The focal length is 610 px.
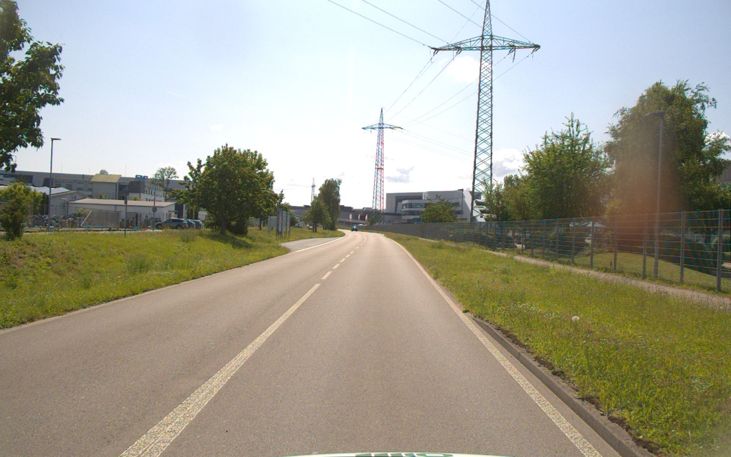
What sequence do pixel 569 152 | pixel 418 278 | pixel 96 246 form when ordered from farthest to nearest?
pixel 569 152
pixel 96 246
pixel 418 278

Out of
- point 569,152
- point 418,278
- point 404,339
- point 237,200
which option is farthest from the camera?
point 237,200

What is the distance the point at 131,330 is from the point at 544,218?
1254 inches

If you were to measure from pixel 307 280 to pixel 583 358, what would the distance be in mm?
11636

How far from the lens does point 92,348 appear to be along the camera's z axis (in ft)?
25.1

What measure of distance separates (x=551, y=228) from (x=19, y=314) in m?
26.2

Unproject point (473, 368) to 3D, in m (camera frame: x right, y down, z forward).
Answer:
(1.13, 1.52, 6.84)

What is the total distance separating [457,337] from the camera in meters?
8.73

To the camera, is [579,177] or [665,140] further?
[579,177]

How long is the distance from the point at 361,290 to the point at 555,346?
812 cm

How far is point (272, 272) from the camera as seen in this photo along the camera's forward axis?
2033 cm

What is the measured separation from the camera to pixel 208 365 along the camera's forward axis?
22.5 ft

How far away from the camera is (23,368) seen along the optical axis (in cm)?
648

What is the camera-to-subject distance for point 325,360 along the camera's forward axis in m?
7.12

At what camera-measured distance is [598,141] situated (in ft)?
117

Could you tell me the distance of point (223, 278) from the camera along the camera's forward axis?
1782cm

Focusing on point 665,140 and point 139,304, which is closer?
point 139,304

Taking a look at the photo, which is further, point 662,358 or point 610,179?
point 610,179

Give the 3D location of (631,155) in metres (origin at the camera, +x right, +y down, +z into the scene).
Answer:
(12.64, -3.20, 29.87)

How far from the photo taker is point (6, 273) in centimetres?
1453

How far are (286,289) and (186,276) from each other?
352cm

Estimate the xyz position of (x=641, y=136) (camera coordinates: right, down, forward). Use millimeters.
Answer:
(12787, -3968, 29130)

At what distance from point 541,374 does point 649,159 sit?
27.3 meters
